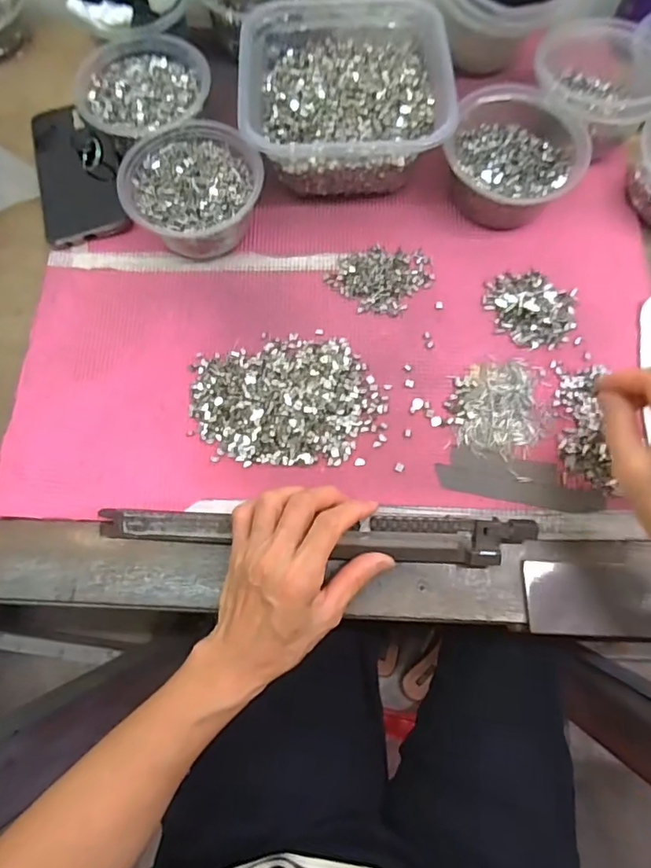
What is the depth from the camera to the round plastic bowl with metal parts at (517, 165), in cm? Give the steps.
Edges: (443, 150), (591, 150)
True span across the view ≈ 12.8 cm
Apparent span = 591 − 443 = 148 px
Focal length ≈ 530 px
Depth = focal length × true span ÷ apparent span = 530 × 12.8 ÷ 148 = 45.8 cm
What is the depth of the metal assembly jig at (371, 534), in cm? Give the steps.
Edges: (98, 512), (537, 539)
True span across the view ≈ 31.8 cm
Apparent span = √((537 − 98)² + (539 − 512)²) = 440 px
Depth = focal length × true span ÷ apparent span = 530 × 31.8 ÷ 440 = 38.3 cm
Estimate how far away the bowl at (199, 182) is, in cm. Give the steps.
Edges: (116, 186), (263, 186)
True span across the view ≈ 12.7 cm
Apparent span = 263 − 116 = 147 px
Depth = focal length × true span ÷ apparent span = 530 × 12.7 ÷ 147 = 45.8 cm
